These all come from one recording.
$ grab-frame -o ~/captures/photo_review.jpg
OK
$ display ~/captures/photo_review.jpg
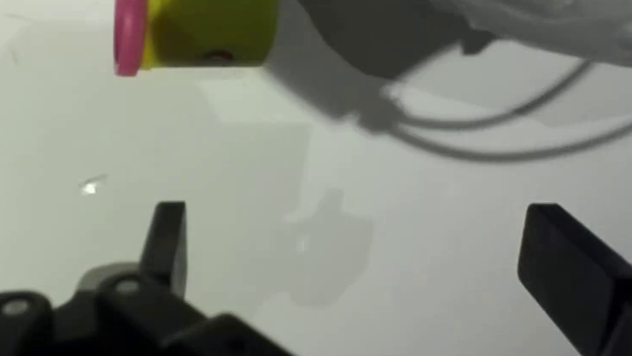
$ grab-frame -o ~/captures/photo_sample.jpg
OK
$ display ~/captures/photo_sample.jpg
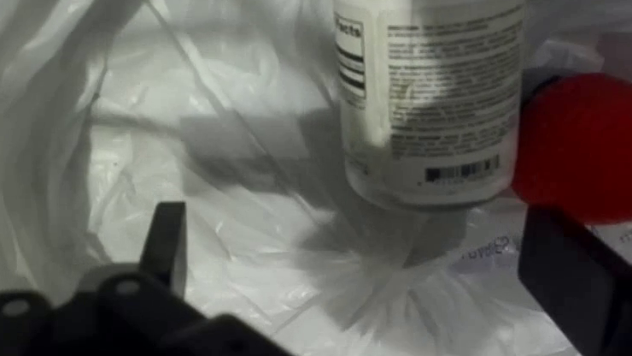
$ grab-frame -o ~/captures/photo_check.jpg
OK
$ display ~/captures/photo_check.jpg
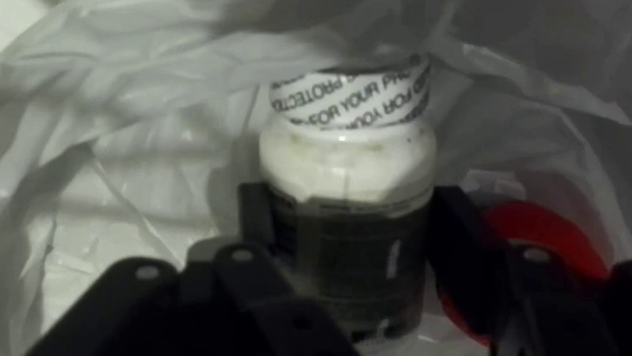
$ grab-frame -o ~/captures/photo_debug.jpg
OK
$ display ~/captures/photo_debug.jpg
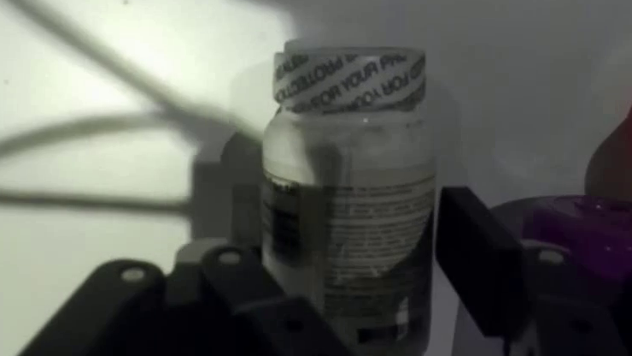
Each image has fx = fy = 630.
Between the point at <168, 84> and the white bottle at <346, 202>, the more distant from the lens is the point at <168, 84>.
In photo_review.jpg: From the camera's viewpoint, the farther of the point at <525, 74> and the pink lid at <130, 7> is the point at <525, 74>.
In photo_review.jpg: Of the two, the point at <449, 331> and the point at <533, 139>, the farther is the point at <449, 331>.
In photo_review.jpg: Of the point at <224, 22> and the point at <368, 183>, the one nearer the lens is the point at <224, 22>.
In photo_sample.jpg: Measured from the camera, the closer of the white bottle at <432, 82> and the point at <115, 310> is the point at <115, 310>.
